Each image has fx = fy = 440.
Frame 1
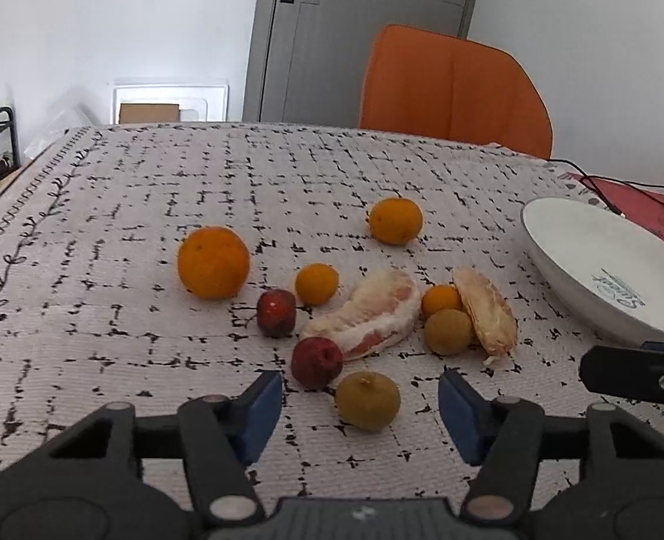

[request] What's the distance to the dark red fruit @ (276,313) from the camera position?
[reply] approx. 21.7 centimetres
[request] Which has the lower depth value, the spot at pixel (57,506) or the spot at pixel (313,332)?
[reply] the spot at pixel (57,506)
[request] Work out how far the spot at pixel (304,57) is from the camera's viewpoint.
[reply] approx. 156.3 centimetres
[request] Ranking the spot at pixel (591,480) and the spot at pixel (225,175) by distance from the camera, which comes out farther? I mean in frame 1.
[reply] the spot at pixel (225,175)
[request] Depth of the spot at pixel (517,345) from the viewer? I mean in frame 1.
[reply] approx. 24.5 centimetres
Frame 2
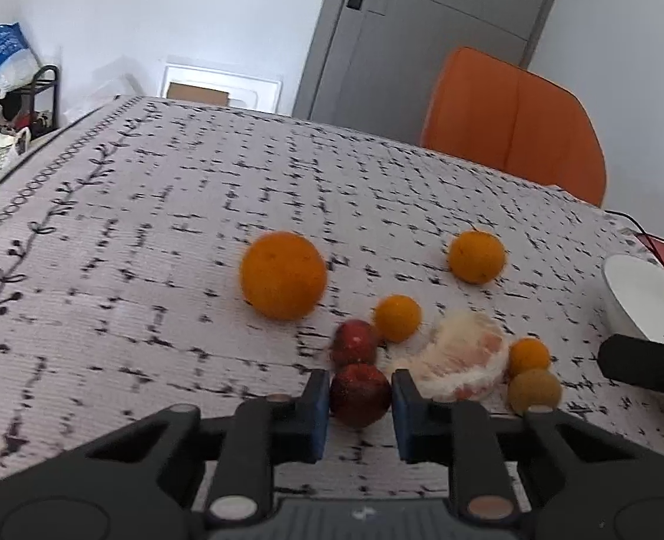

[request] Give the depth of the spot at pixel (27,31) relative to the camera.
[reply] approx. 126.0 centimetres
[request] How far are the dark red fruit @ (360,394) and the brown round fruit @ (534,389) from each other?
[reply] approx. 10.2 centimetres
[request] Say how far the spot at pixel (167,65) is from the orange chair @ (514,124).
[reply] approx. 130.2 centimetres
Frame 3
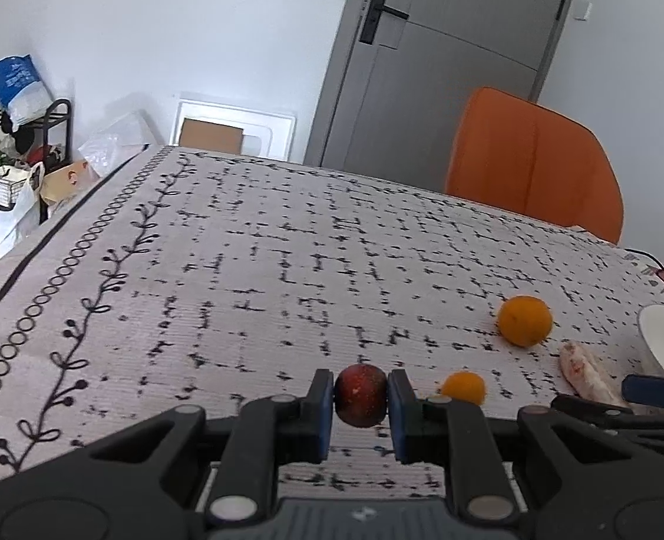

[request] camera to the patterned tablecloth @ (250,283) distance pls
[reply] approx. 26.7 centimetres
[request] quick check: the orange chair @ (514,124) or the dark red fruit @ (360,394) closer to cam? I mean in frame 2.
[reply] the dark red fruit
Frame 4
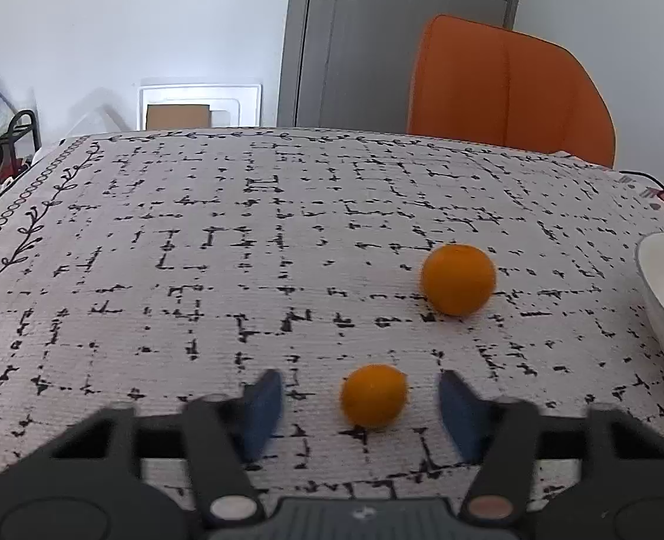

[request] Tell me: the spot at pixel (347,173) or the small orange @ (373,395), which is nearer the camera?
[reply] the small orange @ (373,395)
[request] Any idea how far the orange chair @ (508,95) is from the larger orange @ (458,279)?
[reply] approx. 67.1 centimetres
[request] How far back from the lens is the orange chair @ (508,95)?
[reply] approx. 72.3 centimetres
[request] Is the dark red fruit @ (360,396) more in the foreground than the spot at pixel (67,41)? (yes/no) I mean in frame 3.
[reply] yes
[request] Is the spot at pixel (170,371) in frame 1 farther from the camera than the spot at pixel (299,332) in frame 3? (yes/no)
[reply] no
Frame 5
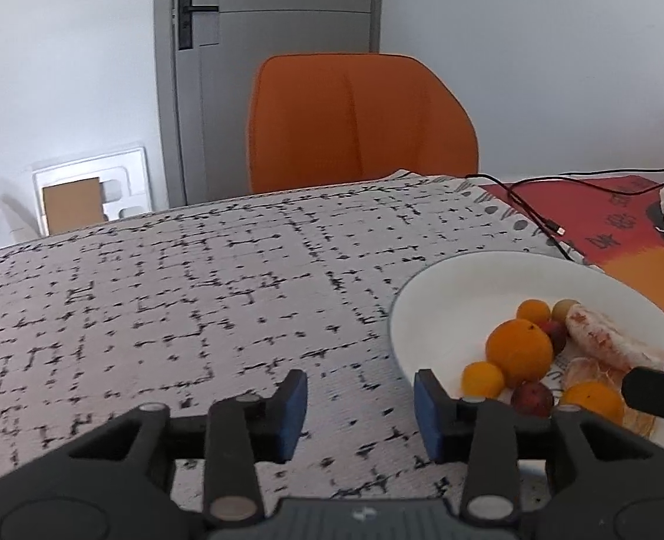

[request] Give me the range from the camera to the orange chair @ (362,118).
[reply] approx. 80.0 centimetres
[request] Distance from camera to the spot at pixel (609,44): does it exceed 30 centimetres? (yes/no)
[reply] yes
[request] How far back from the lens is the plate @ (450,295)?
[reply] approx. 28.7 centimetres
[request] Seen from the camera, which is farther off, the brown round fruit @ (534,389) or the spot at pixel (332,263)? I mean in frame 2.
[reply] the spot at pixel (332,263)
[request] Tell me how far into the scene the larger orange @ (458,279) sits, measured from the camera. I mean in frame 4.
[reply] approx. 20.4 centimetres
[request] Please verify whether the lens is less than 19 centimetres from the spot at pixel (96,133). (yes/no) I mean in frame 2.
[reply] no
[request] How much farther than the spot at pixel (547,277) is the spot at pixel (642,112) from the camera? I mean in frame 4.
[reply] approx. 64.2 centimetres
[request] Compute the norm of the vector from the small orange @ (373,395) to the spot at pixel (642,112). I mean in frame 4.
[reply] approx. 119.4 centimetres
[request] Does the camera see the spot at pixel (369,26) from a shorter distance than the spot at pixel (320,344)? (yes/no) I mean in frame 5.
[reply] no
